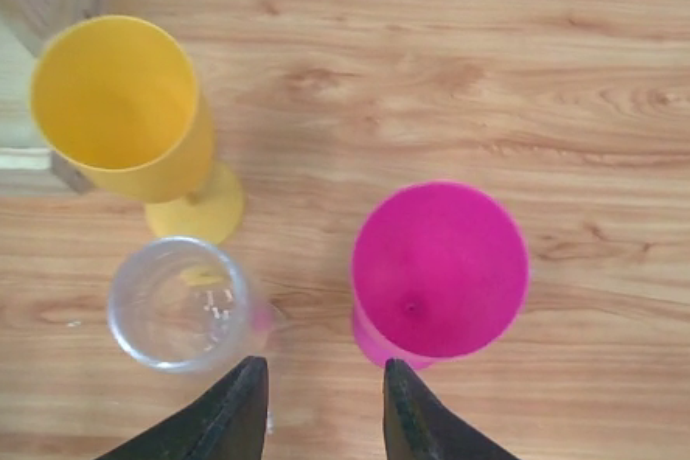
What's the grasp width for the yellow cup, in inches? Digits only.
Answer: 3.0
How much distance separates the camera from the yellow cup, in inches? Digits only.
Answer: 13.4
